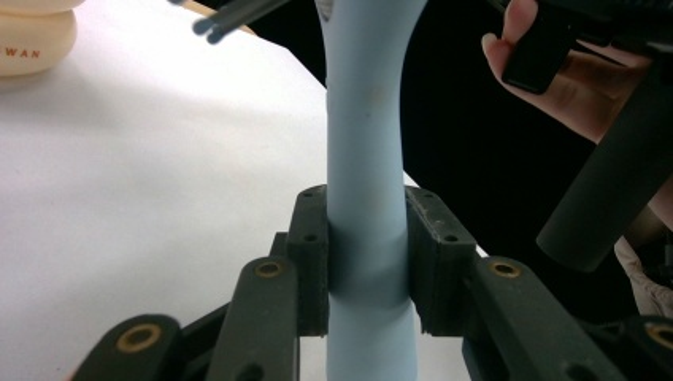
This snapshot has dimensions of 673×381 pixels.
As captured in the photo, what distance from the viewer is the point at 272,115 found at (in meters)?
0.333

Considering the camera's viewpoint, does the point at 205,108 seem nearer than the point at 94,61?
No

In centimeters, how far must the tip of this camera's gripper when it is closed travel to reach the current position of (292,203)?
14.3

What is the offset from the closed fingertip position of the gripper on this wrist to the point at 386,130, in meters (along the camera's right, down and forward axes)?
(0.003, -0.022, -0.028)

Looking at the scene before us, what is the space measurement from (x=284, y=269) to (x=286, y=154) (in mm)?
231

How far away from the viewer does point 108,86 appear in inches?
8.18

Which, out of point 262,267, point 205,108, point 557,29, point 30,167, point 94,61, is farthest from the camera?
point 205,108

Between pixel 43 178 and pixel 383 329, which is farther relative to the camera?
pixel 43 178

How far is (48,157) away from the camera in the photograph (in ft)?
0.487

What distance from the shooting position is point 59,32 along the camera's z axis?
16.4cm

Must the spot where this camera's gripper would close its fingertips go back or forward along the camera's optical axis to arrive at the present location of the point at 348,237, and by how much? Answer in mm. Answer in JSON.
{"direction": "back", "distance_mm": 28}

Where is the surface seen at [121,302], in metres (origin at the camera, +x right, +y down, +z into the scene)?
(-0.080, 0.041, 0.127)

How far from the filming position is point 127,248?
143 millimetres

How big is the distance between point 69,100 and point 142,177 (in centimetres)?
5.7

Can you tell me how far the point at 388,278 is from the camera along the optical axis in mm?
86

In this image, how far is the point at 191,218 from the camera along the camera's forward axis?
17.8 centimetres

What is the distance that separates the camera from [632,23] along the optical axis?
0.367 ft

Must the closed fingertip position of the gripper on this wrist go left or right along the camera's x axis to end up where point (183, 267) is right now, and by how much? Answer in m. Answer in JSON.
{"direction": "left", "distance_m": 0.078}

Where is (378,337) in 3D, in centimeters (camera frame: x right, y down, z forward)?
(1.1, 3.7, 8.6)

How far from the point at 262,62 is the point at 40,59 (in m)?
0.287

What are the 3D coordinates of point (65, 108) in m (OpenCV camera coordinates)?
(-0.137, -0.042, 0.174)

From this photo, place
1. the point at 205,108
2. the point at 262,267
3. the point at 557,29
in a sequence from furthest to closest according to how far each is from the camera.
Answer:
the point at 205,108 → the point at 557,29 → the point at 262,267

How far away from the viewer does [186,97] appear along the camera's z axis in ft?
0.839

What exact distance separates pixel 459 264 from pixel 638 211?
9.7 cm

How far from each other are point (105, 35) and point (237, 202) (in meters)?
0.160
